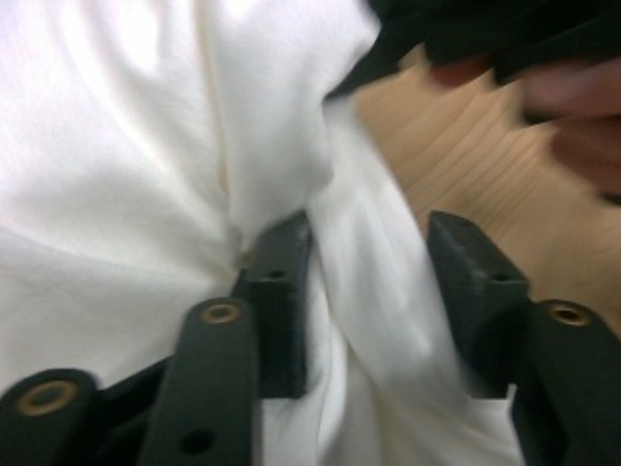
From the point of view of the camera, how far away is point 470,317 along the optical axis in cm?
7.5

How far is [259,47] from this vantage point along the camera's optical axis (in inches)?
4.14

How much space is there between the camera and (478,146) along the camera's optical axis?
0.870ft

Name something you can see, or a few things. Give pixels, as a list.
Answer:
- cloth (65, 146)

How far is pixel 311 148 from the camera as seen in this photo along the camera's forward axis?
0.107 m

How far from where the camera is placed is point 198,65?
0.120m

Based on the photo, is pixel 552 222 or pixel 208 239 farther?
pixel 552 222

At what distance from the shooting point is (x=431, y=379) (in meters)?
0.083

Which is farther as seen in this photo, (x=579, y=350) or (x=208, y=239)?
(x=208, y=239)

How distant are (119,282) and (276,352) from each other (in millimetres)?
66

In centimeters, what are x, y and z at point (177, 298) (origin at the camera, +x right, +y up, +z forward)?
(-3.8, -1.9, 12.3)

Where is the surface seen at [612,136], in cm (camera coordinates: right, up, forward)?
(9.7, 3.1, 12.9)

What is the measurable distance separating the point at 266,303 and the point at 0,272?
0.097 m

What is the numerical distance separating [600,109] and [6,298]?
180 mm

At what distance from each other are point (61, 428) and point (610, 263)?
26.7 centimetres

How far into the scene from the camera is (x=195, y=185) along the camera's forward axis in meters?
0.128

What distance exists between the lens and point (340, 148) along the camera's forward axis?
0.114 meters

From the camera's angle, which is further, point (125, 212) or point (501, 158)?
point (501, 158)
